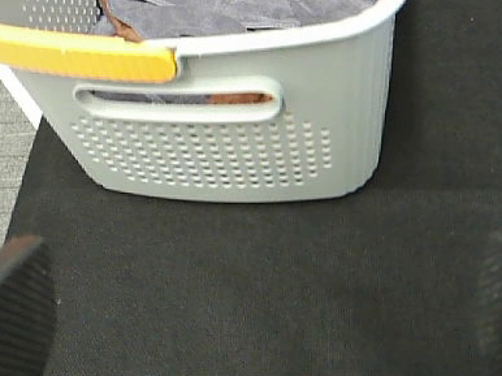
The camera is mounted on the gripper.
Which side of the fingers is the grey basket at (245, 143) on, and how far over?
Left: 10 millimeters
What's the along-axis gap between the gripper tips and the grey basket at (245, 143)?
268 millimeters
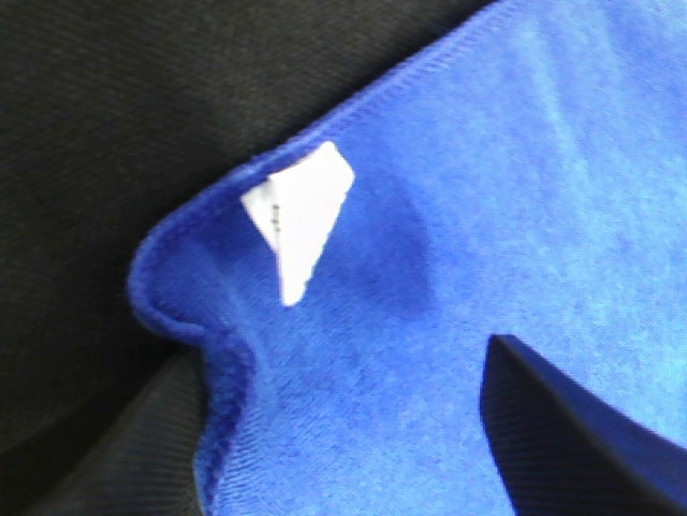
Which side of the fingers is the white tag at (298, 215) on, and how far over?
Left: 10 millimeters
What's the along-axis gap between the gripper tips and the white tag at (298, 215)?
15 millimeters
